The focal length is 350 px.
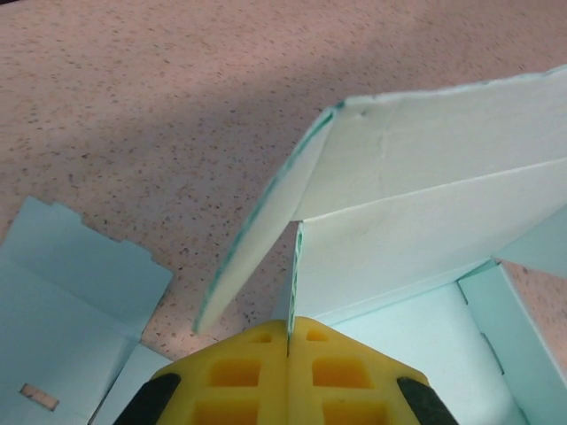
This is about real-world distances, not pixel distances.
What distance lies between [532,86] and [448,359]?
0.627ft

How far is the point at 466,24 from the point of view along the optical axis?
37.6 centimetres

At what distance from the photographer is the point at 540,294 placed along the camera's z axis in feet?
0.805

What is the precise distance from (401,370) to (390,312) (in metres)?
0.162

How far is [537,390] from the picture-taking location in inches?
7.56

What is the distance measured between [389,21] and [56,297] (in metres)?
0.379

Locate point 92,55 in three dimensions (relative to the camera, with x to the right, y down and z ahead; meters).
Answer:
(-0.152, -0.124, 0.271)

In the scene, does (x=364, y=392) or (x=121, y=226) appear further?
(x=121, y=226)

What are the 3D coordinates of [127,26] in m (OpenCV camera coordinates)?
(-0.133, -0.158, 0.291)

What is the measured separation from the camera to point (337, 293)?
0.151 m

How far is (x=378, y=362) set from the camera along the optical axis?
68 millimetres

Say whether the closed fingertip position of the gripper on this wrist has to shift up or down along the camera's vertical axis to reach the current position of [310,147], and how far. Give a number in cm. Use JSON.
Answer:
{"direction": "up", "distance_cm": 4.6}

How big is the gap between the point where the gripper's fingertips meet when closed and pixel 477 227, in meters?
0.091

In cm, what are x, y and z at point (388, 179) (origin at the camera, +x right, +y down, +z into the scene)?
(2.4, -0.8, 8.0)

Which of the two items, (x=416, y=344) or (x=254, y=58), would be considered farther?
(x=254, y=58)

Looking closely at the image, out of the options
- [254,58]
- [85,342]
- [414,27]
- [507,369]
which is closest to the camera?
[85,342]

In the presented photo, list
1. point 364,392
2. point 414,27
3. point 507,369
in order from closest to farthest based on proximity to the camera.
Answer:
point 364,392 → point 507,369 → point 414,27

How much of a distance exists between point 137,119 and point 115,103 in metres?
0.023

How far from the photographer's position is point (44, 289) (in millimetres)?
192

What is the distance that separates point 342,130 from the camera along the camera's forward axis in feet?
0.198

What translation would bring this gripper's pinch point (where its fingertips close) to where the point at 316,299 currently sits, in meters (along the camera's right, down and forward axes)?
(0.013, 0.003, 0.054)

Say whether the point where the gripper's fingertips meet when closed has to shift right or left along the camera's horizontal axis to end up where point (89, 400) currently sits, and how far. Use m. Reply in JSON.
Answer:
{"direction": "left", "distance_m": 0.101}

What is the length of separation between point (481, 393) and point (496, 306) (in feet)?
0.177

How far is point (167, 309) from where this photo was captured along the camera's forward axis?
20.1 centimetres

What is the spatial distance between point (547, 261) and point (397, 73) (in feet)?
0.729

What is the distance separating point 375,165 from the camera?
0.241 feet

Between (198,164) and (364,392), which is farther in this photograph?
(198,164)
